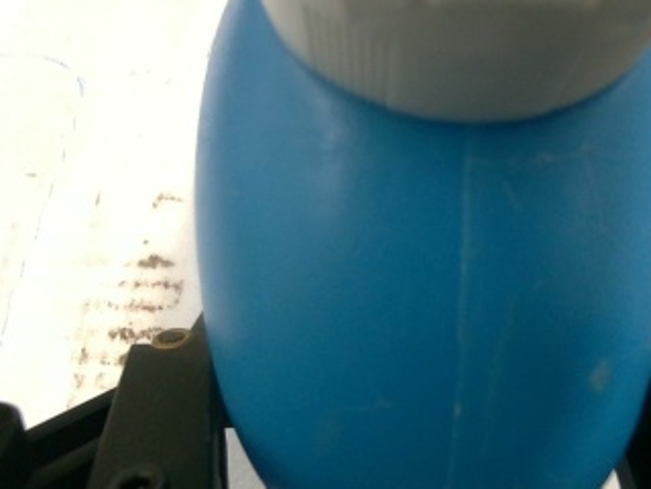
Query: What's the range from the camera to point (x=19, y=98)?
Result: Roughly 254 millimeters from the viewpoint.
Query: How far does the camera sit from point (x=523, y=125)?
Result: Roughly 52 millimeters from the viewpoint.
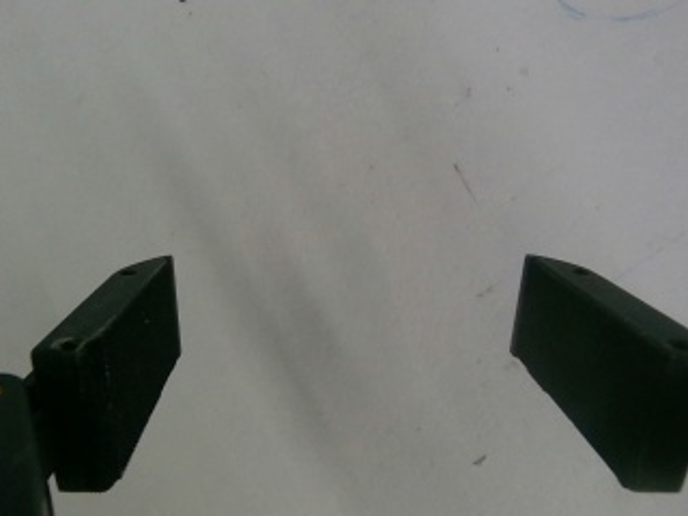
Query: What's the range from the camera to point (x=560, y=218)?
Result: Roughly 174 millimeters from the viewpoint.
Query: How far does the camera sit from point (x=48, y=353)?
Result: Roughly 61 millimeters from the viewpoint.
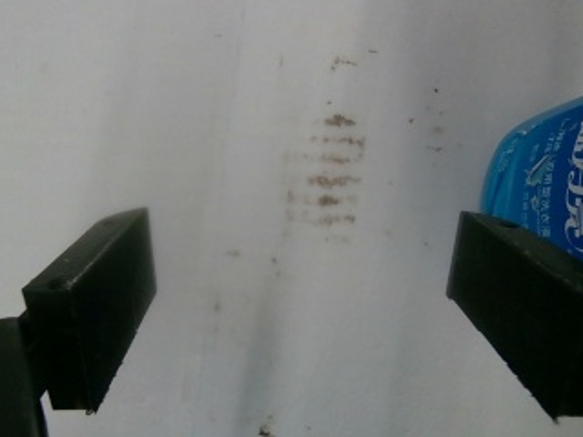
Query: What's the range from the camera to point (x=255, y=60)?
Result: Roughly 224 millimeters from the viewpoint.
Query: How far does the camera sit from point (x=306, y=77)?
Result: Roughly 225 millimeters from the viewpoint.
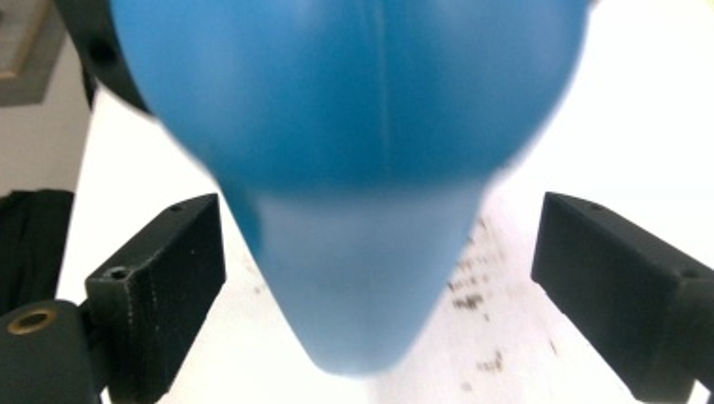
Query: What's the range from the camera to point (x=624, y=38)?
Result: Roughly 328 millimeters from the viewpoint.
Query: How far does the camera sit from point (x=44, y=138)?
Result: Roughly 1067 millimeters from the viewpoint.
